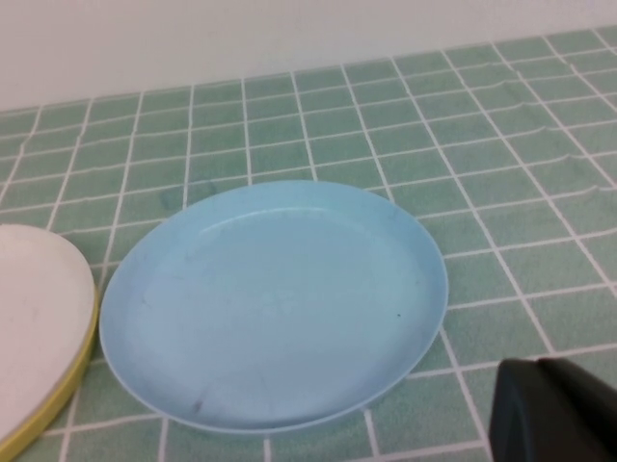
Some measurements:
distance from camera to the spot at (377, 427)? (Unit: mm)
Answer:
Approximately 275 mm.
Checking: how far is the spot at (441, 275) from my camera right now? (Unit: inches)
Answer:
Estimated at 12.8 in.
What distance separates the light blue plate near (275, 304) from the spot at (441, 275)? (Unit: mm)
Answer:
The distance is about 95 mm.
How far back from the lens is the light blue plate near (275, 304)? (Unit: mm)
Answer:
It's about 334 mm away.
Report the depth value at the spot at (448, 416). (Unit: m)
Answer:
Roughly 0.276 m.
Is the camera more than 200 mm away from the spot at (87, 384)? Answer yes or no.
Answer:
yes
